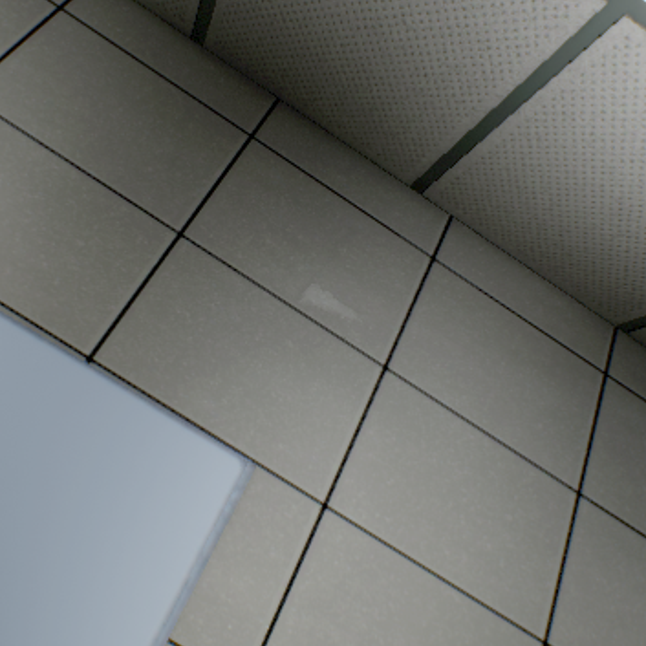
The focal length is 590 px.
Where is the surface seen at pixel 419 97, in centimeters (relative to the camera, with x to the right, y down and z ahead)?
(31, -74, 188)

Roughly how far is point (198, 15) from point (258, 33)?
255 mm

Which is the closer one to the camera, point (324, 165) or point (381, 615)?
point (381, 615)

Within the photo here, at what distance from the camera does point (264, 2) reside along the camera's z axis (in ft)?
5.90

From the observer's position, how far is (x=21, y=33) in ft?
5.98

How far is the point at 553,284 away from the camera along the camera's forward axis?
2416 mm

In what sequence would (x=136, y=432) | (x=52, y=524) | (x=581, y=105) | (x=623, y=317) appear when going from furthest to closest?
(x=623, y=317) > (x=581, y=105) > (x=136, y=432) > (x=52, y=524)

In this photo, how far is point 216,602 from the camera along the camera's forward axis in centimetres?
163

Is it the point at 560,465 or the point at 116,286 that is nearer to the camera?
the point at 116,286

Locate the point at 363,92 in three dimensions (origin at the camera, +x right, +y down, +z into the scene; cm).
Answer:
(13, -80, 195)

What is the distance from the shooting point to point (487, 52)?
5.41 feet

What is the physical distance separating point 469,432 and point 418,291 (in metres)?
0.51

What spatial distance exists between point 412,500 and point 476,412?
394mm

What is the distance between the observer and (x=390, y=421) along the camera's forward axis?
197 cm

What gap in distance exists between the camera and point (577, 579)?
208 centimetres

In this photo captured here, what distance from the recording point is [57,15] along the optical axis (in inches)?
74.5

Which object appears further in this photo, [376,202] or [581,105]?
[376,202]

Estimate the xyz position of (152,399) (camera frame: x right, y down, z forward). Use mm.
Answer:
(-498, 215, 1694)

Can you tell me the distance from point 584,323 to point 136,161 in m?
1.82

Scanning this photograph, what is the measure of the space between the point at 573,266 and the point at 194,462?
157 cm

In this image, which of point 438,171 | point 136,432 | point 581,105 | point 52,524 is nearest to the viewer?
point 52,524

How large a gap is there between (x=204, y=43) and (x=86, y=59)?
44cm

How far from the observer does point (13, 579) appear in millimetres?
1292
